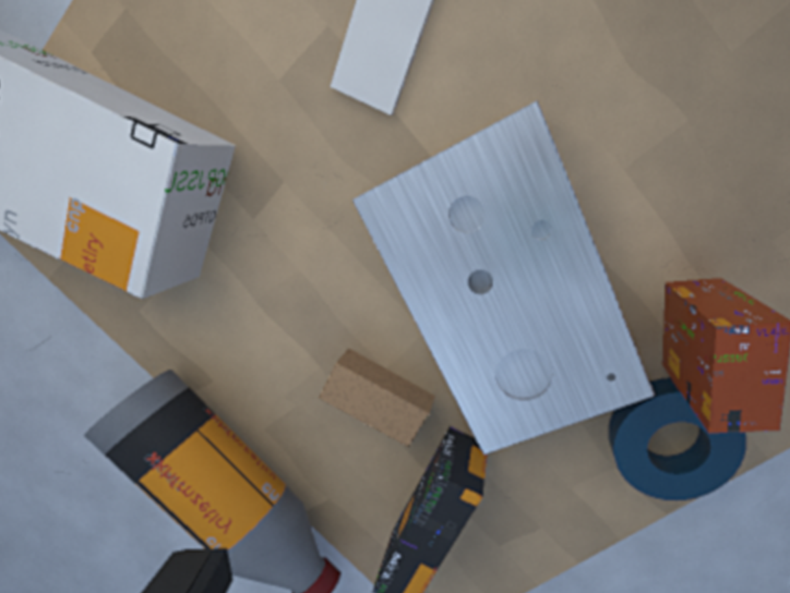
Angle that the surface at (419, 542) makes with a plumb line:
90 deg
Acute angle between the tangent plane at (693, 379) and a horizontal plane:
90 deg
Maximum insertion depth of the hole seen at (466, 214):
0.004 metres
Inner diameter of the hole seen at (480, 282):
0.012 metres
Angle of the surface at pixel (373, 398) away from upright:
89 deg
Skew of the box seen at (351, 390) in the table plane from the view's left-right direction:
27 deg
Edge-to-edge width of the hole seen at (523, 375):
0.027 metres
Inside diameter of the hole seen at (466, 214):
0.016 metres
